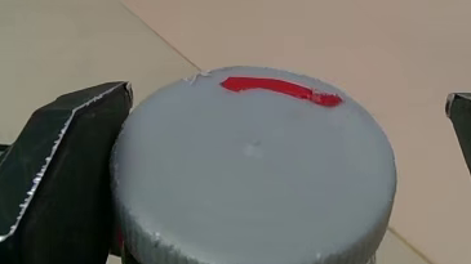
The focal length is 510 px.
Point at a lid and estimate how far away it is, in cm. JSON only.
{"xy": [253, 174], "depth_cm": 7.7}
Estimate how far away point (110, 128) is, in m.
0.082
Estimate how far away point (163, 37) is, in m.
0.468
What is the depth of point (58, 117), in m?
0.071
